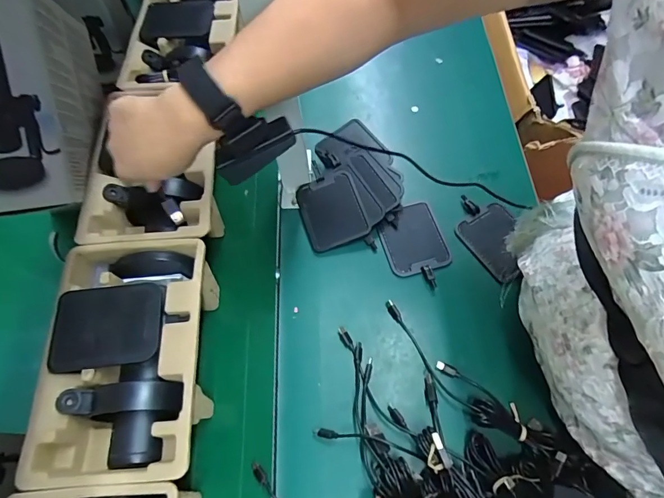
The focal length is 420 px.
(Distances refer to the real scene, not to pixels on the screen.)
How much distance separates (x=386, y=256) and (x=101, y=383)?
0.341 m

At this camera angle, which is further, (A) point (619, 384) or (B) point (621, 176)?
(A) point (619, 384)

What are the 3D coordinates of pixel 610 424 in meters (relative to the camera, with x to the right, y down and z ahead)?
(0.213, 0.134, 0.322)

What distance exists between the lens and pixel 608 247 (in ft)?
0.710

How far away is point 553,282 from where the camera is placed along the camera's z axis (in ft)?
1.173

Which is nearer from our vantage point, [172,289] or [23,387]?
[172,289]

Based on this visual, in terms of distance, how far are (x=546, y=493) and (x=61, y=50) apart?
2.233ft

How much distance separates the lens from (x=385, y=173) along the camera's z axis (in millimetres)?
570

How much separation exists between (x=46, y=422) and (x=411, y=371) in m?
0.359

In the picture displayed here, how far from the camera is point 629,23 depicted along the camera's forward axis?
7.20 inches

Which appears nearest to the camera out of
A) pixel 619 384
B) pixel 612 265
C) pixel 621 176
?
pixel 621 176

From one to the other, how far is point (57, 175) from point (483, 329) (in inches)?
19.92

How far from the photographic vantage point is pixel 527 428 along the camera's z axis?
0.427 meters

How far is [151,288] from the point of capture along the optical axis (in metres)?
0.424

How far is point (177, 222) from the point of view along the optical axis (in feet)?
1.589

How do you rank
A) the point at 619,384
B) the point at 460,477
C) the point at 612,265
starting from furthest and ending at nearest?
1. the point at 460,477
2. the point at 619,384
3. the point at 612,265

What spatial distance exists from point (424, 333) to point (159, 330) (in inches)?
11.49

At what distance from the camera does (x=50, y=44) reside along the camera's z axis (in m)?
0.463

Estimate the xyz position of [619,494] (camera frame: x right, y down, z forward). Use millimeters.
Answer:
(268, 228, 392)

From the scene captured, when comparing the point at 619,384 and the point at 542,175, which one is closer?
the point at 619,384

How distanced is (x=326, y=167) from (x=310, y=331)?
0.243 m

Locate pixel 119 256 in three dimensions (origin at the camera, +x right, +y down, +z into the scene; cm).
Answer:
(-22.9, 0.8, 45.4)

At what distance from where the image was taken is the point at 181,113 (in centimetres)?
32.3
